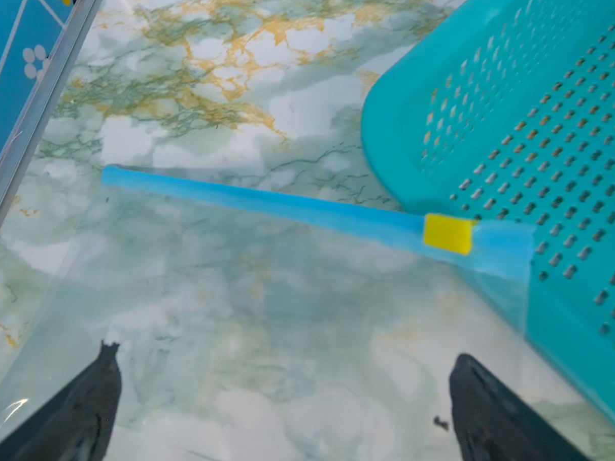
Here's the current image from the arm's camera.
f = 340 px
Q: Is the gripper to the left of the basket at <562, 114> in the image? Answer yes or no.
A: Yes
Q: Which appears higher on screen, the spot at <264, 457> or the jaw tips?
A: The jaw tips.
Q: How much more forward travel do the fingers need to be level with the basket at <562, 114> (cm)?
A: Roughly 17.5 cm.
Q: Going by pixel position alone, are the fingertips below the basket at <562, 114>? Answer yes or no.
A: Yes.
